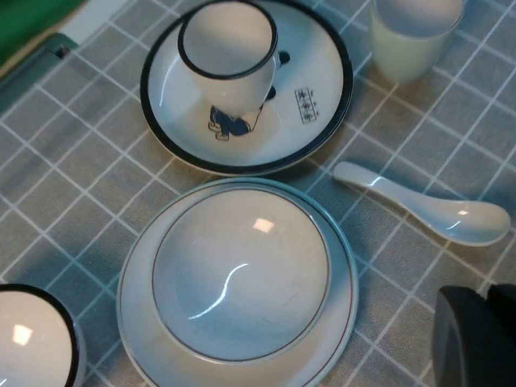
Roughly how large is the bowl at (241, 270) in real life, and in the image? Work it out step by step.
Actual span: about 12.5 cm
Edge pixels: (151, 275), (330, 275)
Span in the image = 330 - 151 = 179 px
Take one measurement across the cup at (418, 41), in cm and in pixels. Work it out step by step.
Actual span: about 6.2 cm
Edge pixels: (371, 41), (449, 41)
Span in the image = 449 - 371 = 78 px
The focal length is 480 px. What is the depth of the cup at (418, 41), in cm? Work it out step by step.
Distance = focal length * actual span / span in the image = 480 * 6.2 / 78 = 38.2 cm
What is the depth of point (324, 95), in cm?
44.5
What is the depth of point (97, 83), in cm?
46.8
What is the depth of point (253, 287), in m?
0.371
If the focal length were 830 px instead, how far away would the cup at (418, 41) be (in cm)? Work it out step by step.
Distance = focal length * actual span / span in the image = 830 * 6.2 / 78 = 66.0 cm
